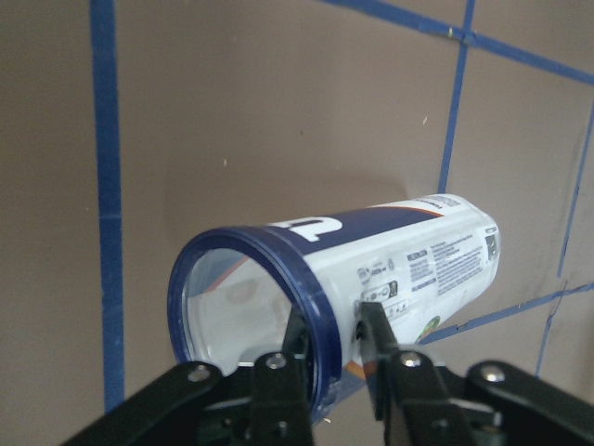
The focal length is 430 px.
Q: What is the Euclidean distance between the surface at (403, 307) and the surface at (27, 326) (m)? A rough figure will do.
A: 0.16
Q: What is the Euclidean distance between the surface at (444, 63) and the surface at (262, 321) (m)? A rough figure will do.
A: 0.22
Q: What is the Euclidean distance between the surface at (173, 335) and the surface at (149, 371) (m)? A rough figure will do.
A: 0.06
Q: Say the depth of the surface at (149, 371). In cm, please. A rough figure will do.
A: 23
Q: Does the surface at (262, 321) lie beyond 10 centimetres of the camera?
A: Yes.
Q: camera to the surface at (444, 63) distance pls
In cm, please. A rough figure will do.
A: 30
